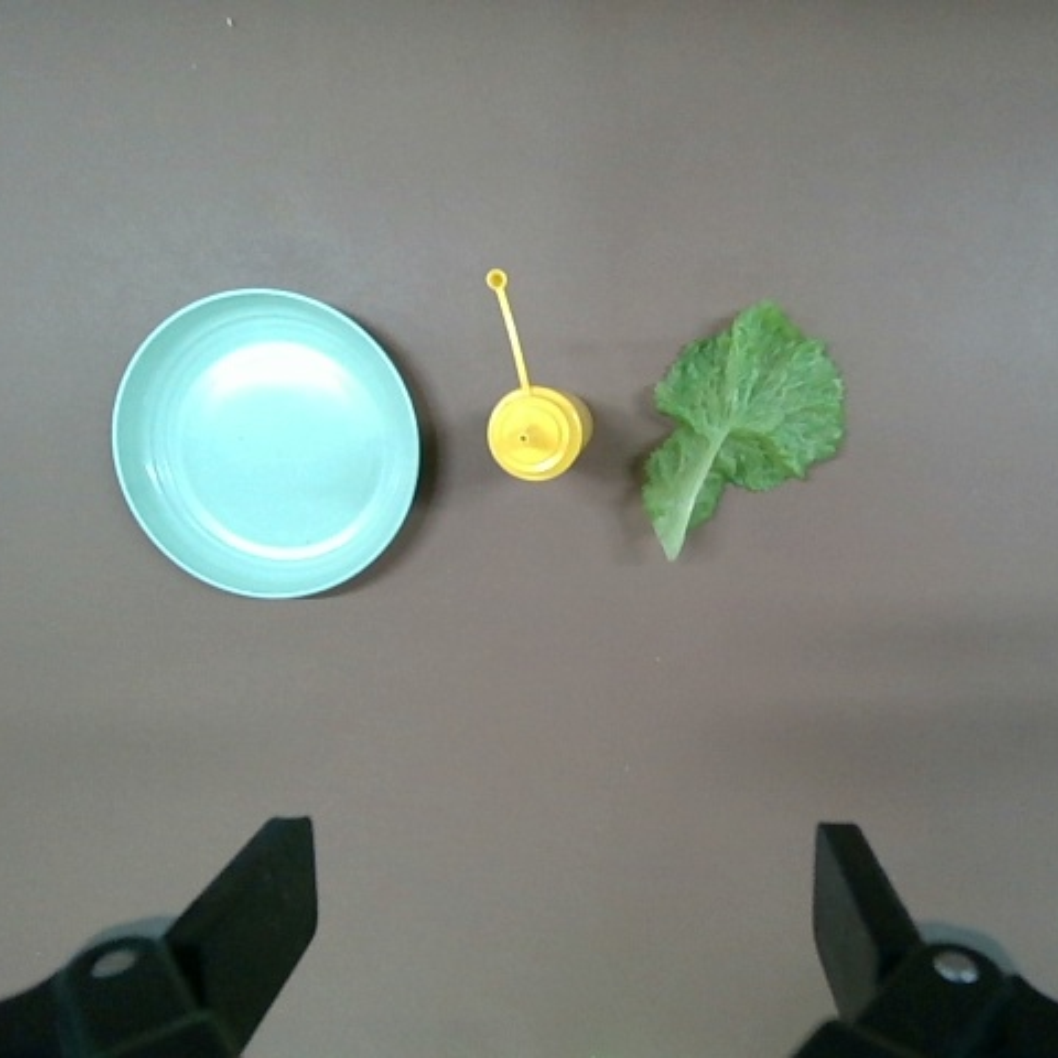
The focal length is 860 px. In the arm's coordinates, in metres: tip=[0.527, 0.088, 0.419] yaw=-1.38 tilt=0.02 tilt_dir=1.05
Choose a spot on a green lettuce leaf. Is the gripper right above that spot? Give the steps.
Green lettuce leaf: at (752, 395)
Where the gripper would land: (615, 555)
Error right in the picture ≈ 0.089 m
Error up in the picture ≈ 0.105 m
Picture right, in the arm's axes = (cos(yaw), sin(yaw)) = (cos(-1.38), sin(-1.38)) = (0.190, -0.982)
Picture up, in the arm's axes = (-sin(yaw), cos(yaw)) = (0.982, 0.190)
Move = error right × picture right + error up × picture up = 0.089 × (0.190, -0.982) + 0.105 × (0.982, 0.190) = (0.120, -0.067) m
Target = tip + move = (0.527, 0.088) + (0.120, -0.067) = (0.647, 0.021) m
Distance to move = √(0.120² + (-0.067)²) = 0.137 m
Lined up (within 0.02 m)? 0.137 ≥ 0.02, so no
